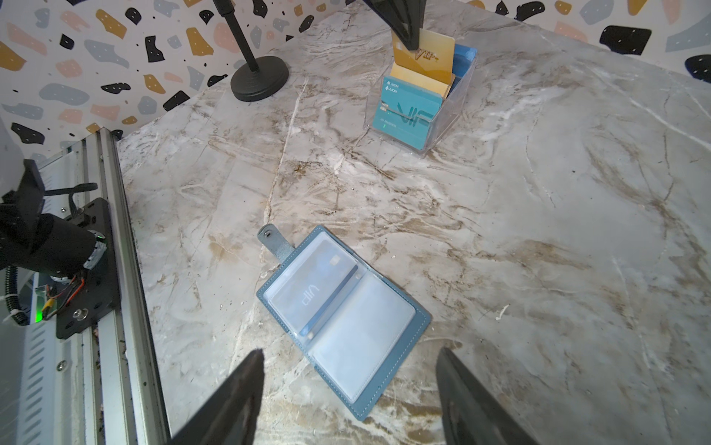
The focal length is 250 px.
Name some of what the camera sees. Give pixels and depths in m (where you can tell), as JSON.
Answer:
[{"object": "marble table", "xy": [539, 231], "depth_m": 0.257}, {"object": "blue card", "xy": [311, 284], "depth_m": 0.265}, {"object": "card holder", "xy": [357, 335], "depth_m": 0.235}, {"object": "clear rack", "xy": [450, 119]}, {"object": "gold card", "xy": [430, 52], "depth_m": 0.292}]

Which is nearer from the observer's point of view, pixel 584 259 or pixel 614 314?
pixel 614 314

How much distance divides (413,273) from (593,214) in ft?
0.632

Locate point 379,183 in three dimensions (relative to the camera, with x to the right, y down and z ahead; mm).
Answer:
(37, -43, 322)

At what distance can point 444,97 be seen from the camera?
11.77 inches

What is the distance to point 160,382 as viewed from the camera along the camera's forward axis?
25.6 cm

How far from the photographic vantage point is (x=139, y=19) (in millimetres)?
458

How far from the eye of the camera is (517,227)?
26.3 cm

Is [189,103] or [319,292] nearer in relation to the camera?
[319,292]

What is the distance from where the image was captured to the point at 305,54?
50.8cm

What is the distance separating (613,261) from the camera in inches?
9.16

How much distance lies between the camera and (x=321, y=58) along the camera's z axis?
49.0 cm

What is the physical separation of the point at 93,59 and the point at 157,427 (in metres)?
0.583

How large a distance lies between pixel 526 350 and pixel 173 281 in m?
0.383

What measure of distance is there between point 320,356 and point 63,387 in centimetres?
28.7

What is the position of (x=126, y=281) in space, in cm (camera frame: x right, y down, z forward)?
(-28.6, 7.4, 31.8)

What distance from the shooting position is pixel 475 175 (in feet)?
0.994

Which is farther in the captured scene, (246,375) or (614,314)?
(614,314)
